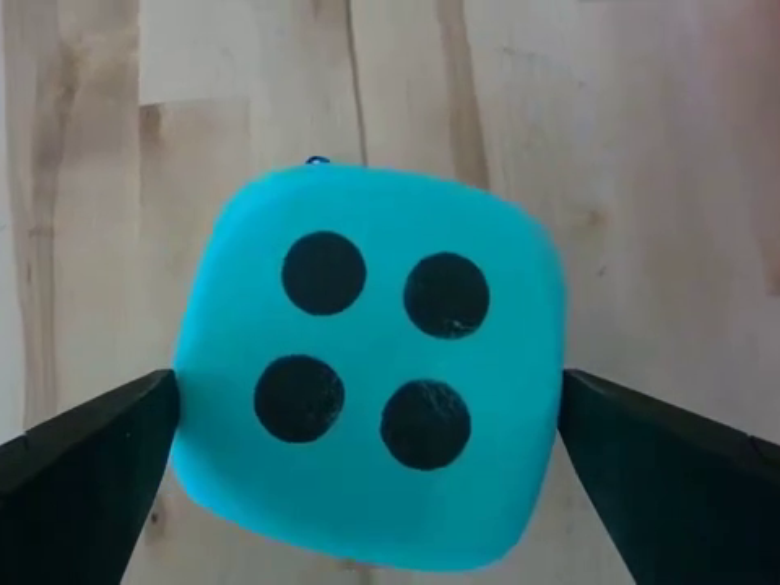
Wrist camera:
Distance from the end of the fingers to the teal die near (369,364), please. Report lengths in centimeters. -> 1.0 centimeters
